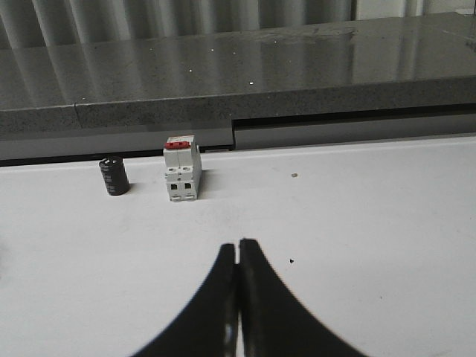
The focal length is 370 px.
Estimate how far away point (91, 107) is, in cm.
54.1
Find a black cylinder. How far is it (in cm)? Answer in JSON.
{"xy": [113, 170], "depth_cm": 48.0}
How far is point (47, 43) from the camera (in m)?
1.051
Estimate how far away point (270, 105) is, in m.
0.536
